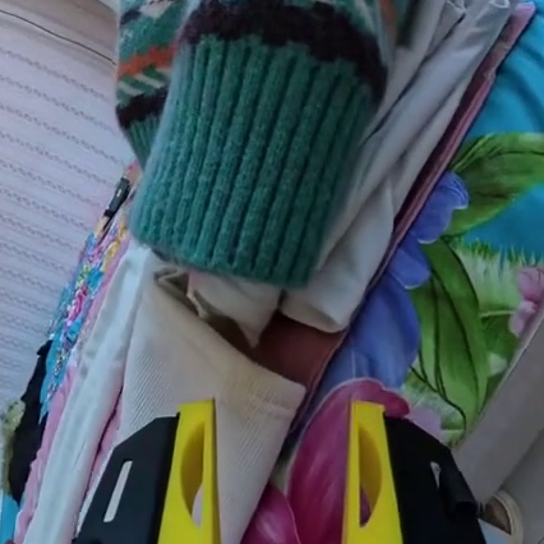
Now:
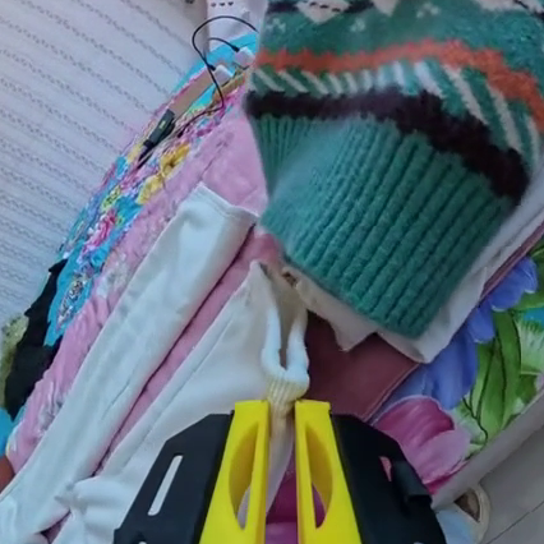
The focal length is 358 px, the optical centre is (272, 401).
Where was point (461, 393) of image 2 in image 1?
[407, 362]
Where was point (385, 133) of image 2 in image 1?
[182, 58]
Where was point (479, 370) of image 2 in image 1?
[423, 325]
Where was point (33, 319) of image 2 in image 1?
[29, 403]
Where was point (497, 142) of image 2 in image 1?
[294, 1]
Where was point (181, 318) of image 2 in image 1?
[121, 363]
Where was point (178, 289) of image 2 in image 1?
[117, 335]
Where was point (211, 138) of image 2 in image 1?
hidden
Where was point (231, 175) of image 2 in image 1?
hidden
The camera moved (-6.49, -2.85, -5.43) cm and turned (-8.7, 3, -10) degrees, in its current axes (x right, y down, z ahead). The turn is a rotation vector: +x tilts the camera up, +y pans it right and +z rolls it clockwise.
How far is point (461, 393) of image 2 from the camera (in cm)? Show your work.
Same point in image 1: (407, 362)
Lens distortion: too large to triangulate
Depth by eye ≈ 22.0 cm
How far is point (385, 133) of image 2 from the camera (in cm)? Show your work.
Same point in image 1: (182, 58)
Lens distortion: too large to triangulate
Depth by eye ≈ 13.0 cm
